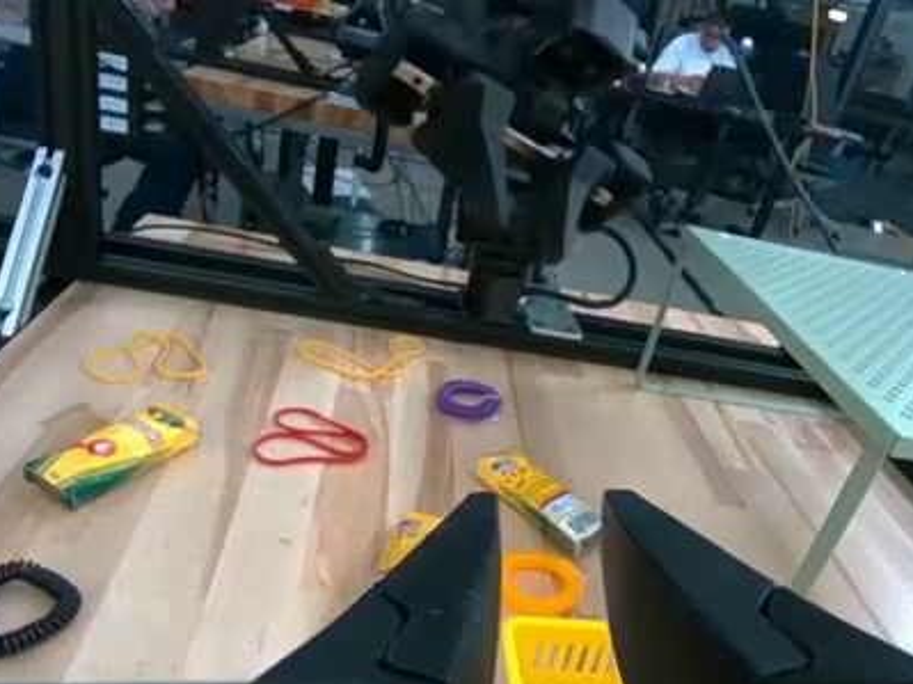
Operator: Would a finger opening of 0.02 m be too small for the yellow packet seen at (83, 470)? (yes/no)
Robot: Yes.
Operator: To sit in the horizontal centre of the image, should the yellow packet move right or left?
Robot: Right.
